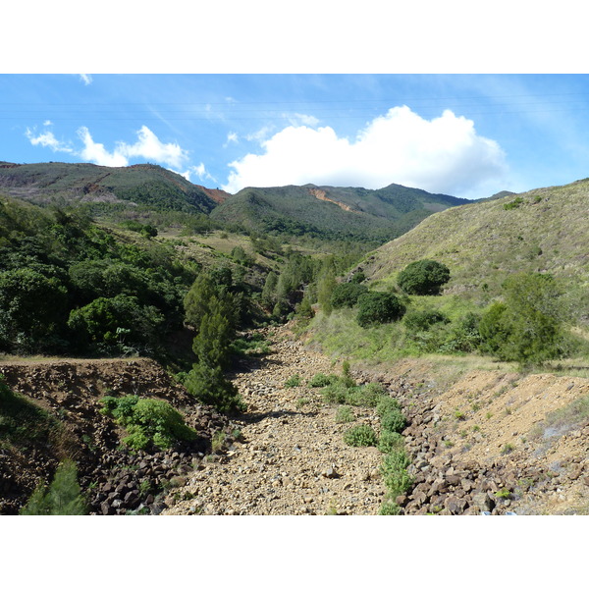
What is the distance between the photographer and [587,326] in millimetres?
19141

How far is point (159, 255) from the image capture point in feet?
152

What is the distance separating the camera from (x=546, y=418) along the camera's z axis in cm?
920

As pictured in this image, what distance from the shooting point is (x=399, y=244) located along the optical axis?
54.6 m

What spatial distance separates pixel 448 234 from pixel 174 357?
43968 millimetres

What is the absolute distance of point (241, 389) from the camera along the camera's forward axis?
19.8 metres

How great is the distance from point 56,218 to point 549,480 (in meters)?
49.8

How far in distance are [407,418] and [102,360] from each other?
13.6m

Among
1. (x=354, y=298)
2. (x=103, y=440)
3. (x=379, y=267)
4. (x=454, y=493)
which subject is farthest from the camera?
(x=379, y=267)

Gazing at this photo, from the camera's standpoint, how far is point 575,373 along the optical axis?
1097cm

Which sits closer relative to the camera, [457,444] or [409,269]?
[457,444]

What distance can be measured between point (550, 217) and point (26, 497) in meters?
50.2

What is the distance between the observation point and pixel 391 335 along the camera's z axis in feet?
77.8

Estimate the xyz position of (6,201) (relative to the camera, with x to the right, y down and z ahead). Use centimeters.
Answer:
(-4204, -1354, 5016)

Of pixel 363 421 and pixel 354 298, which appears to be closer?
pixel 363 421

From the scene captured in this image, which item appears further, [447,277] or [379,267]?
[379,267]

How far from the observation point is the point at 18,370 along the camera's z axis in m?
11.8

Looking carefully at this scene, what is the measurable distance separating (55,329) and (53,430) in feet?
26.9

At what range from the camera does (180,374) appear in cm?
1797

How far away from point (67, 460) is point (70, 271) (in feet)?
56.0

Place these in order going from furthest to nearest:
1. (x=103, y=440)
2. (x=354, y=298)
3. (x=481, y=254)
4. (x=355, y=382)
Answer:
(x=481, y=254)
(x=354, y=298)
(x=355, y=382)
(x=103, y=440)

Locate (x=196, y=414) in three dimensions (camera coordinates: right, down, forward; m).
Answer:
(-4.13, 5.09, 14.55)

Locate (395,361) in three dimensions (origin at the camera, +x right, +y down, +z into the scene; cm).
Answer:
(602, 402, 2056)
